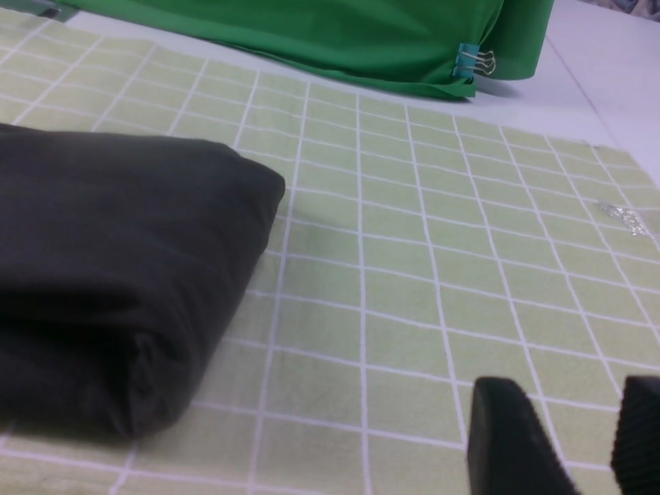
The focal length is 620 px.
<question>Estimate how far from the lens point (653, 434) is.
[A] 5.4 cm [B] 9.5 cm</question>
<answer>B</answer>
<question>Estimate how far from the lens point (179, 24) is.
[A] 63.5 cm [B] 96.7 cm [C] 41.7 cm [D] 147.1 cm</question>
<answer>A</answer>
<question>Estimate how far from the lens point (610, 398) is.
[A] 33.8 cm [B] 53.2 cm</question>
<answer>A</answer>
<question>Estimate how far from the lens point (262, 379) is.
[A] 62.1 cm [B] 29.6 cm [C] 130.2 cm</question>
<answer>B</answer>
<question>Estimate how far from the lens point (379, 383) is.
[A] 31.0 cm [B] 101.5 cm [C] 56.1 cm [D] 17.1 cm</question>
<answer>A</answer>
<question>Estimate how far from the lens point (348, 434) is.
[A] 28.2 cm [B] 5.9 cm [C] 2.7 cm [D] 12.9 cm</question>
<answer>A</answer>
